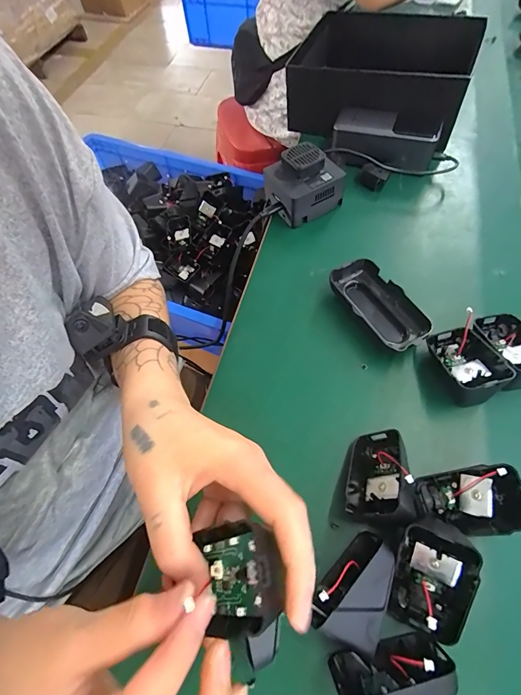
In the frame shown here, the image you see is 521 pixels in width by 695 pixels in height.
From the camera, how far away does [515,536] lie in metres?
0.269

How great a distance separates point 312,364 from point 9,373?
0.255 meters

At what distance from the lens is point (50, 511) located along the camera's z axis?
1.019ft

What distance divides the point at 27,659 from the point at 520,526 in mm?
288

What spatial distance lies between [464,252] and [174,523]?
1.322ft

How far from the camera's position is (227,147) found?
1007 millimetres

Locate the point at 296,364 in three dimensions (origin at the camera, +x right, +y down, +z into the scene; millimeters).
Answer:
(39, 18, 367)

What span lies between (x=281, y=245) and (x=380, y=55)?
375mm

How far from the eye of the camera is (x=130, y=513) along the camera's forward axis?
13.82 inches

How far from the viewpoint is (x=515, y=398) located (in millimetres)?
313

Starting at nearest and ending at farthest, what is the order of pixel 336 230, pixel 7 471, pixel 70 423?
pixel 7 471 → pixel 70 423 → pixel 336 230

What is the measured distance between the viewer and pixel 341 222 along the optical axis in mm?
437

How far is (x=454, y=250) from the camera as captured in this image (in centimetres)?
39.6

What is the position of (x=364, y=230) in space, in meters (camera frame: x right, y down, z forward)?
(0.129, -0.145, 0.430)

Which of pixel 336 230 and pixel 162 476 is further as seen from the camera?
pixel 336 230

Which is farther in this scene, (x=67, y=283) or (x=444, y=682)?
(x=67, y=283)

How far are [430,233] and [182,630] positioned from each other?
43.8 cm

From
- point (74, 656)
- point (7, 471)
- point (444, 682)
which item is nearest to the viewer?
point (74, 656)

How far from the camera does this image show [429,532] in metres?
0.221

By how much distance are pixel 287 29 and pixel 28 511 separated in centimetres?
95.7

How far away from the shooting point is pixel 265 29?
0.771 meters

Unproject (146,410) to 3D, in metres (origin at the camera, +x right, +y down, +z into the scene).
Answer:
(-0.071, 0.039, 0.215)

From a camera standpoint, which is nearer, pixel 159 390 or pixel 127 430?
pixel 127 430
